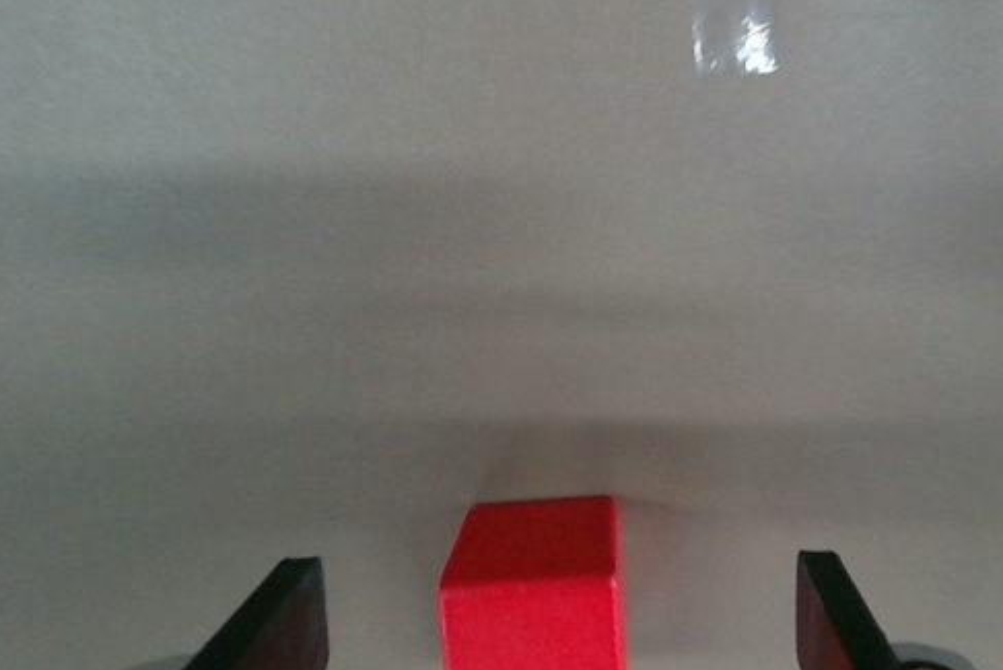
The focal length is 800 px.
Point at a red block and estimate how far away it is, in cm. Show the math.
Position in the image: (534, 635)
Opposite edges: (442, 626), (623, 614)
Size in pixels = sqrt((623 - 442)**2 + (626 - 614)**2) = 181 px
True size ~ 5.0 cm
Distance = focal length * true size / size in pixels = 800 * 5.0 / 181 = 22.1 cm
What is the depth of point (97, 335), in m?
0.246
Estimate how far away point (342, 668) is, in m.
0.268
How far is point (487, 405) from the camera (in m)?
0.252
